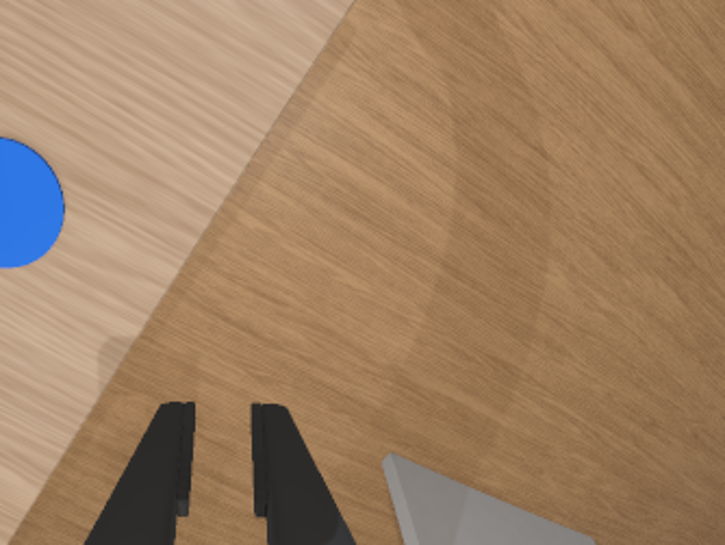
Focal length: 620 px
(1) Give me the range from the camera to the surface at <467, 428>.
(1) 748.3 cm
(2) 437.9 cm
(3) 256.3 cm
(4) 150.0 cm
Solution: 4
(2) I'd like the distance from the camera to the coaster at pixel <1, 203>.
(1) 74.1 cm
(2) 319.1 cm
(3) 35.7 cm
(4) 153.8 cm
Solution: 3
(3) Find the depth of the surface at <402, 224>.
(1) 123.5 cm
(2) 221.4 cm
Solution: 1
